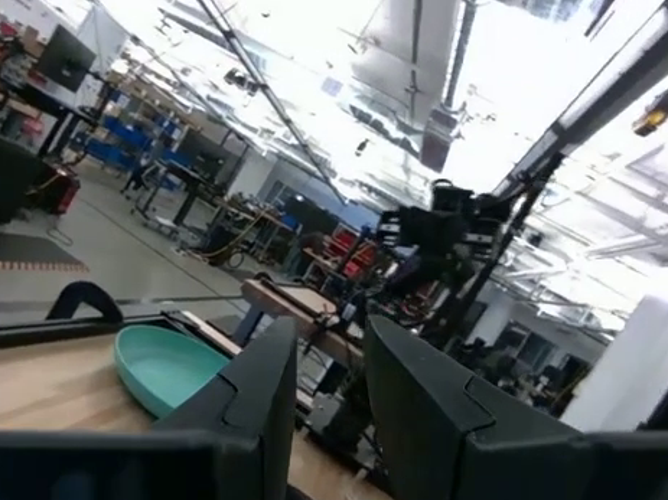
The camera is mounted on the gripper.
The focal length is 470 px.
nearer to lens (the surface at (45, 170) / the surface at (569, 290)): the surface at (45, 170)
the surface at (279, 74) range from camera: 555cm
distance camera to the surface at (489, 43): 340cm
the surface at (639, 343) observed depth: 391cm
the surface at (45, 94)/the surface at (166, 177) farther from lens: the surface at (166, 177)
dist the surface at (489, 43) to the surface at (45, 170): 373cm
